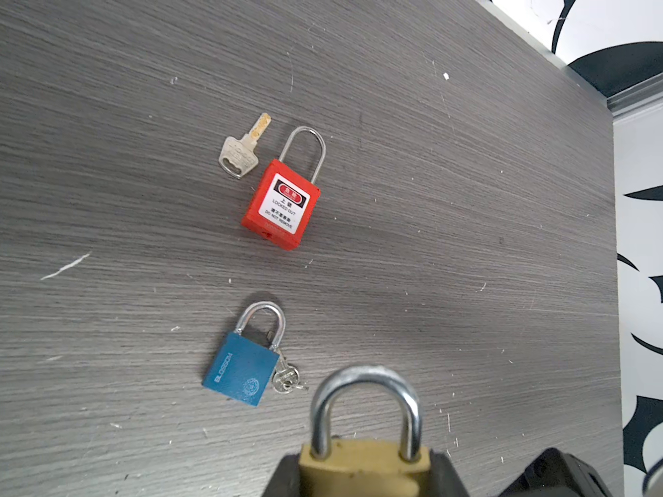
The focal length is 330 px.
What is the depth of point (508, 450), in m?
0.37
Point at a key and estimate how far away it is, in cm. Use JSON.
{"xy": [237, 158], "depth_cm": 23.2}
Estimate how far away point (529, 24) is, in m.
0.47
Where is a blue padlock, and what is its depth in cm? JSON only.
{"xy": [244, 364], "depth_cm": 21.4}
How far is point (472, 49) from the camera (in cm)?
38.3
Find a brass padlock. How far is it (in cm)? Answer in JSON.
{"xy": [364, 476], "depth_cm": 8.5}
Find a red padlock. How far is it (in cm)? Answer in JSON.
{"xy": [284, 200], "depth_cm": 22.9}
